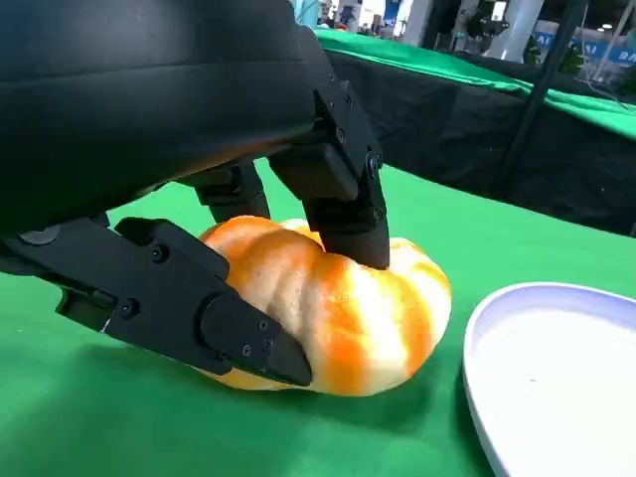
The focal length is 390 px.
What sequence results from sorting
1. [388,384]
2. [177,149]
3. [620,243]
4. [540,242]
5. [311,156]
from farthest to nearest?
1. [620,243]
2. [540,242]
3. [388,384]
4. [311,156]
5. [177,149]

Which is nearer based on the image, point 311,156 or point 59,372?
point 311,156

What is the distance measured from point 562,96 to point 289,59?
2.555 feet

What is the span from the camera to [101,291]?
0.07 m

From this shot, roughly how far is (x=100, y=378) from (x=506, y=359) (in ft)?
0.57

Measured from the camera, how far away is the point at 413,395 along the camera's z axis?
0.16 metres

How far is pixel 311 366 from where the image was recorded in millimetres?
126

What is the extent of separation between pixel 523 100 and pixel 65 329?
732 mm

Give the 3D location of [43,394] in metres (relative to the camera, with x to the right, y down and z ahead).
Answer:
(-0.097, 0.054, 0.134)

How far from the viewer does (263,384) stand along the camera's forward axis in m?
0.14

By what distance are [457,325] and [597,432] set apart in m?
0.07

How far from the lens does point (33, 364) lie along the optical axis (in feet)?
0.47

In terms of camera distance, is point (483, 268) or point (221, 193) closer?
point (221, 193)

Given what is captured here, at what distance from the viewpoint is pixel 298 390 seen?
0.508 ft

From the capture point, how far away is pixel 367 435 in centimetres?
14.2

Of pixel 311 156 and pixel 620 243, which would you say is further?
pixel 620 243

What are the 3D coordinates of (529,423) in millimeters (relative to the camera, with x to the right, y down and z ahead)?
(84, 75, 158)

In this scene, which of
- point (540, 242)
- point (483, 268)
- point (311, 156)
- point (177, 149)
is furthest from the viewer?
point (540, 242)

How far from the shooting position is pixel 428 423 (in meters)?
0.15

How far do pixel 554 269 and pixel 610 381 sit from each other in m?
0.12

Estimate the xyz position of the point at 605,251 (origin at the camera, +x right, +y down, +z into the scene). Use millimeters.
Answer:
(252, 11, 346)

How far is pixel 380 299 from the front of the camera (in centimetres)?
13.0

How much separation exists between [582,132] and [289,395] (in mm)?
710
